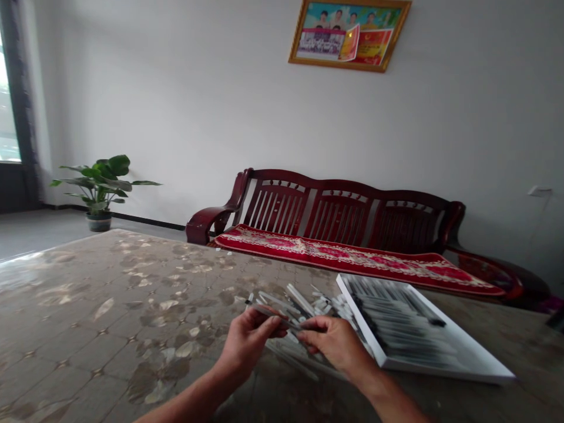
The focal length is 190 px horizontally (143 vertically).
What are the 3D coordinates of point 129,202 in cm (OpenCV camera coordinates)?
(-140.8, -11.5, 166.3)

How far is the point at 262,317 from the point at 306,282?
0.970ft

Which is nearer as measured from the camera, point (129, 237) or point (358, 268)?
point (129, 237)

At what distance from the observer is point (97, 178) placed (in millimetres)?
1349

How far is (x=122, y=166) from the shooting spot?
143.8 cm

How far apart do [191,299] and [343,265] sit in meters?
0.786

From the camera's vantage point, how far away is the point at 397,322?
17.27 inches

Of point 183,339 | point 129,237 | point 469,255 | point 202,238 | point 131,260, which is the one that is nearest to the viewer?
point 183,339

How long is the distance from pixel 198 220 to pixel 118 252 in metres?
0.419

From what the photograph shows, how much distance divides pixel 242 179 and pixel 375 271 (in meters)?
1.190

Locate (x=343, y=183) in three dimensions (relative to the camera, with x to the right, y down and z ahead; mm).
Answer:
(481, -300, 1477)

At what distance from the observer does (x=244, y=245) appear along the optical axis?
1.030 meters

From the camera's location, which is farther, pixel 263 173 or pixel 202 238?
pixel 263 173

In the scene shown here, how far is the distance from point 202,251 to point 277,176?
99.3cm

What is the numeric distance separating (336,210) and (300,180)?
16.92 inches

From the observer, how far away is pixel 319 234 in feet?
4.894

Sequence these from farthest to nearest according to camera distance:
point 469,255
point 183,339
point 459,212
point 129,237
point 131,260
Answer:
1. point 459,212
2. point 469,255
3. point 129,237
4. point 131,260
5. point 183,339

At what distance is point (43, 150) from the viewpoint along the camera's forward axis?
5.372ft

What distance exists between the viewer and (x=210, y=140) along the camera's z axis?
1942 mm

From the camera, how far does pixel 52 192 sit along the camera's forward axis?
1889 mm

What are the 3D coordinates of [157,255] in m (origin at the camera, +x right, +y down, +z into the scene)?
(-0.411, 0.193, 0.599)

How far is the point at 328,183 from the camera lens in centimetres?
147.1

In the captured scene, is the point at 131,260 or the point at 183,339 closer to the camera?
the point at 183,339
